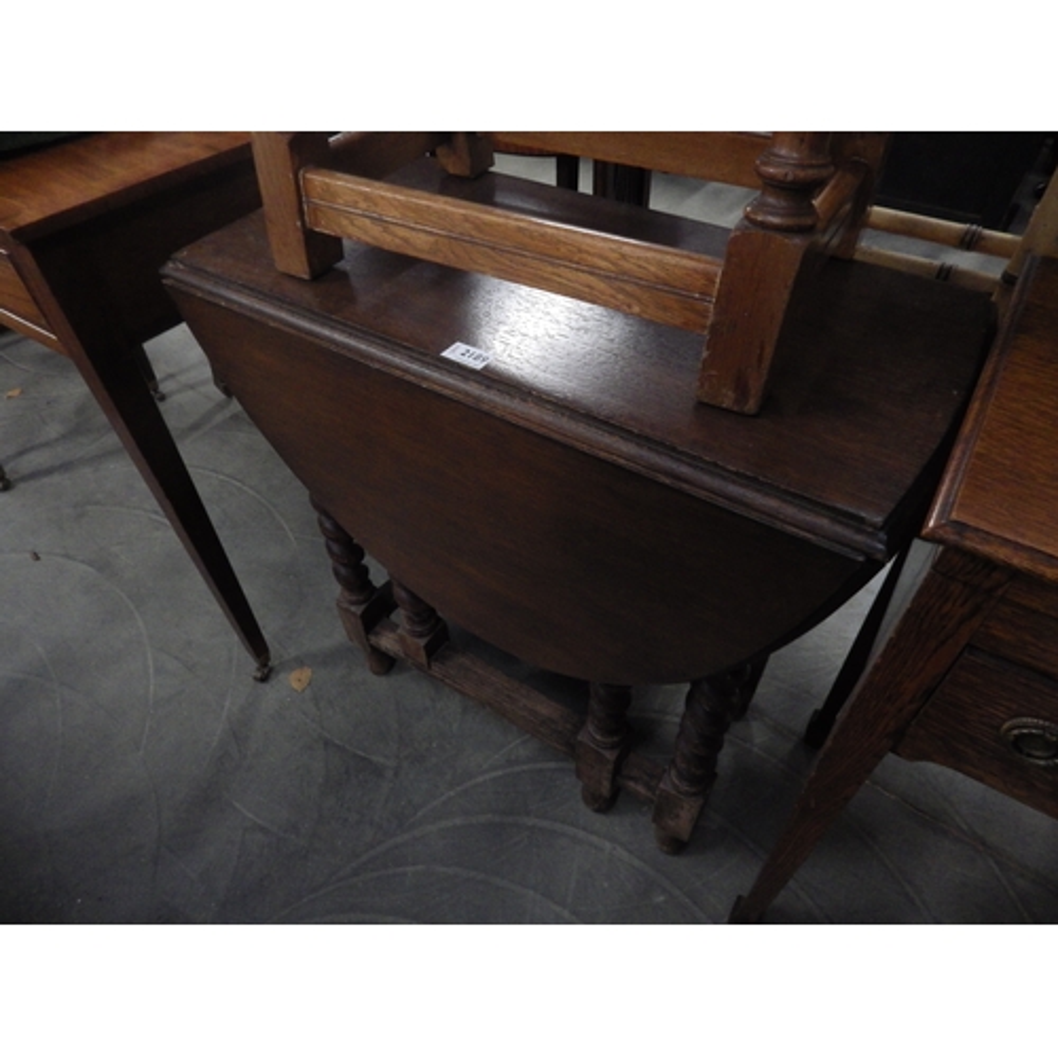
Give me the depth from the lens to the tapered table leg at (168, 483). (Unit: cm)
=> Approximately 127.7 cm.
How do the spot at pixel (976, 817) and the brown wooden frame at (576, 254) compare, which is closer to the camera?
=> It's the brown wooden frame at (576, 254).
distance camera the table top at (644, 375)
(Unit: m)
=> I'd say 0.893 m.
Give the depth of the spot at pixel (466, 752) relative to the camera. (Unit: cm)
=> 150.8 cm.
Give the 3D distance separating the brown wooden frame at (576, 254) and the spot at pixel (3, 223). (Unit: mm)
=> I get 591 mm.
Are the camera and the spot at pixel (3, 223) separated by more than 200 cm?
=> no
